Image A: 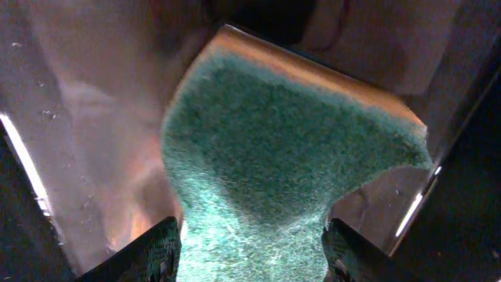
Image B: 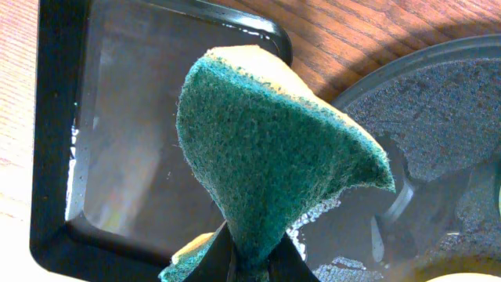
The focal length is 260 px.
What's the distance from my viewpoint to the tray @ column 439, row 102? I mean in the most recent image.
0.219 metres
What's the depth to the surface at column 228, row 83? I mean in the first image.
0.062 metres
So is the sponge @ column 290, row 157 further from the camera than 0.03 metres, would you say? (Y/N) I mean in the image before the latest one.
Y
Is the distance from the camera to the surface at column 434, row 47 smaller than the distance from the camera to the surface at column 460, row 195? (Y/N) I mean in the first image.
Y
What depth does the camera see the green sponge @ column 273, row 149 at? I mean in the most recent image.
0.066 metres
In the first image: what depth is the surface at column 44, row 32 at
0.084 metres
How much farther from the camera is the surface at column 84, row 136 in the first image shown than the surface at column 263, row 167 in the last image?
0.038 metres
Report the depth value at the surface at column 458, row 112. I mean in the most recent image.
0.220 metres
